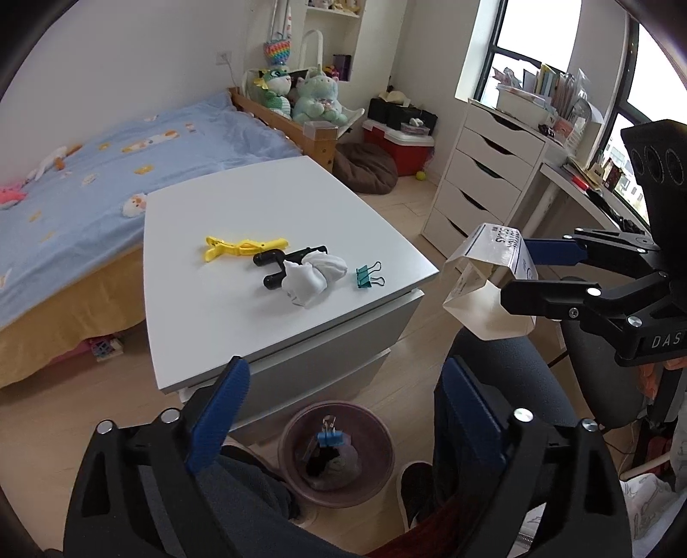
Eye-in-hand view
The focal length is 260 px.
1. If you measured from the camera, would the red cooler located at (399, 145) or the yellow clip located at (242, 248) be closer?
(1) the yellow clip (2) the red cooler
(1) the yellow clip
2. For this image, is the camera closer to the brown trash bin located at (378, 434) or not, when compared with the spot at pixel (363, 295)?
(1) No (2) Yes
(1) No
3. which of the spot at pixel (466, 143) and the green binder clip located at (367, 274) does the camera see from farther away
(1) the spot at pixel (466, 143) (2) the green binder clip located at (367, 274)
(1) the spot at pixel (466, 143)
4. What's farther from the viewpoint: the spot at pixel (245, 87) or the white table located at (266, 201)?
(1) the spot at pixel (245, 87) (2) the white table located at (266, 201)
(1) the spot at pixel (245, 87)
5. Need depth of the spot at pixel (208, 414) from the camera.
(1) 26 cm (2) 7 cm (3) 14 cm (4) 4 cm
(2) 7 cm
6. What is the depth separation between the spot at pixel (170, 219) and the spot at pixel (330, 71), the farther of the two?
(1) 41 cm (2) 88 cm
(2) 88 cm
